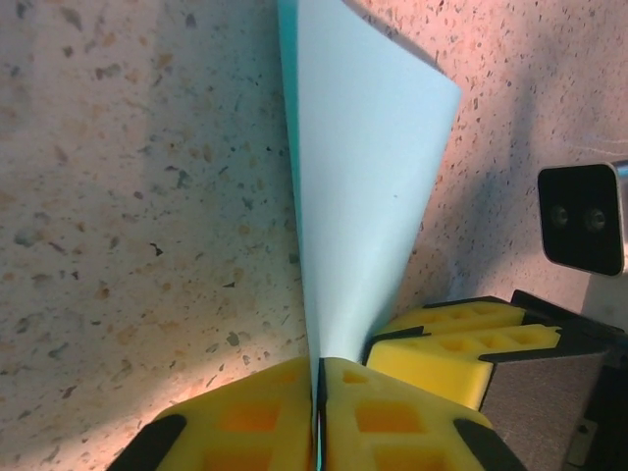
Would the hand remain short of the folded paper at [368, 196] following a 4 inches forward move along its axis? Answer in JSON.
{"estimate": false}
